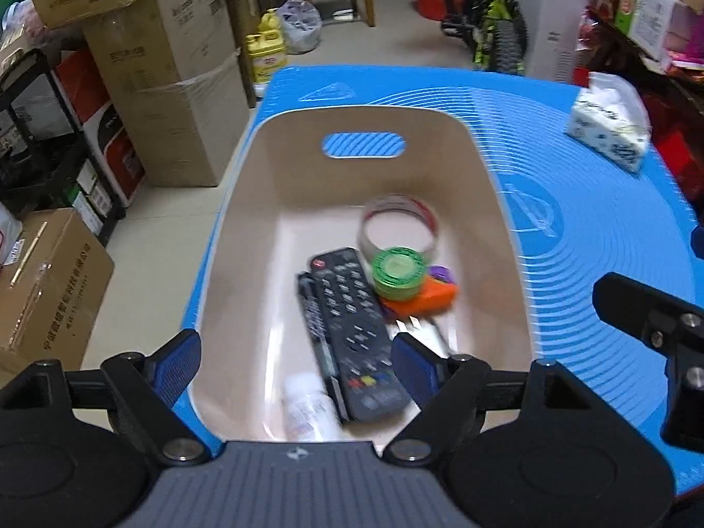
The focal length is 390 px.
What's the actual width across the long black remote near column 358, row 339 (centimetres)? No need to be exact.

5 cm or so.

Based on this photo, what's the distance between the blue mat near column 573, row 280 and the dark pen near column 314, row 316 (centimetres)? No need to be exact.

The distance is about 28 cm.

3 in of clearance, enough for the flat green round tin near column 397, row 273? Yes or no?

yes

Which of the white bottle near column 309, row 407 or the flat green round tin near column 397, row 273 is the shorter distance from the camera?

The white bottle is closest.

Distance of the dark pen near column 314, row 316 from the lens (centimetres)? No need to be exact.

That's 34 cm.

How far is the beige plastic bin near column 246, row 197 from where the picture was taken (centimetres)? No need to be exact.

33 cm.

